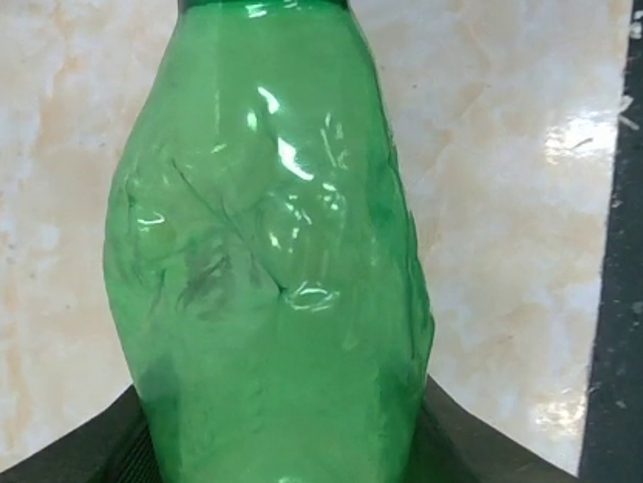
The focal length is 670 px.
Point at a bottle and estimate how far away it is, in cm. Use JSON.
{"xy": [265, 284], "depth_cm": 9.2}
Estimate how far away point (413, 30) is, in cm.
27.9
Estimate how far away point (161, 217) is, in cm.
9.7
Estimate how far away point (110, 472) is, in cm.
8.6
